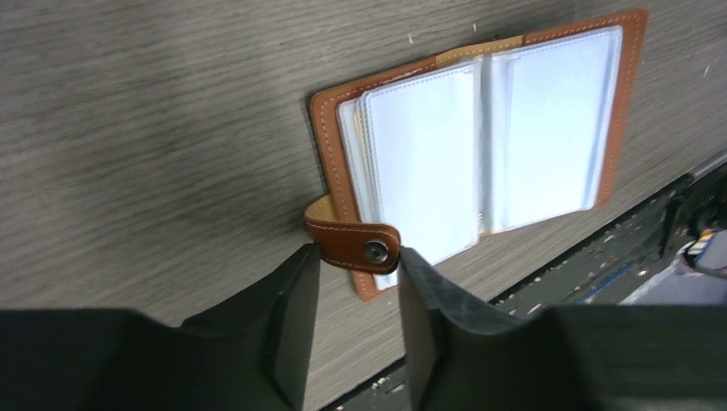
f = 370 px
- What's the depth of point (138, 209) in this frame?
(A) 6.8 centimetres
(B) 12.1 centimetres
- (B)
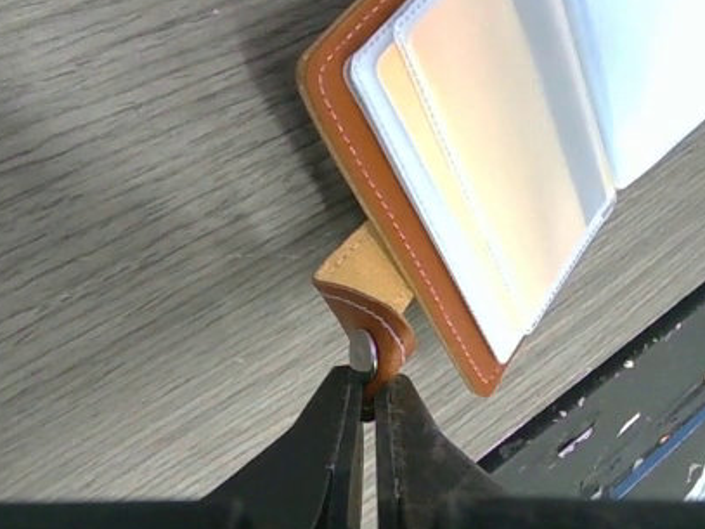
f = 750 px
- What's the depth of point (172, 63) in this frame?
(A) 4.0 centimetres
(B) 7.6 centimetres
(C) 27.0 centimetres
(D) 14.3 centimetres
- (D)
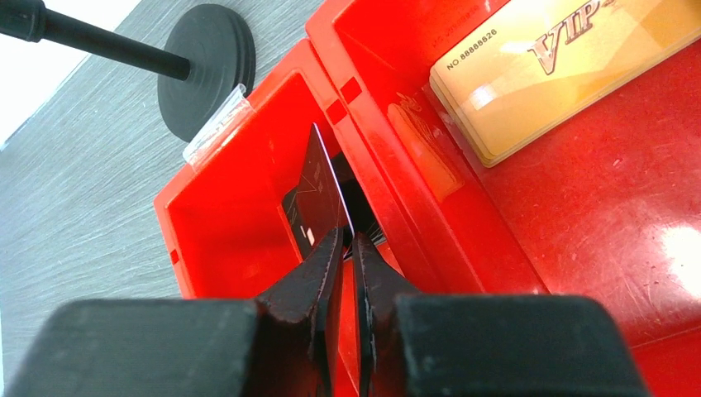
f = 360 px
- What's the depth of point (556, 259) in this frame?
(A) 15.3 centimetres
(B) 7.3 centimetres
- (A)
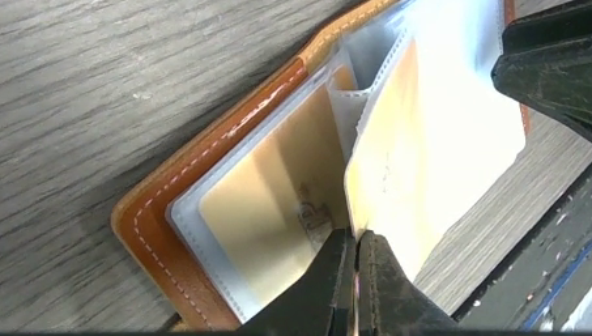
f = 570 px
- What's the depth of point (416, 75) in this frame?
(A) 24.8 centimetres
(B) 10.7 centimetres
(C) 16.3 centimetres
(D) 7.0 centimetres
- (C)
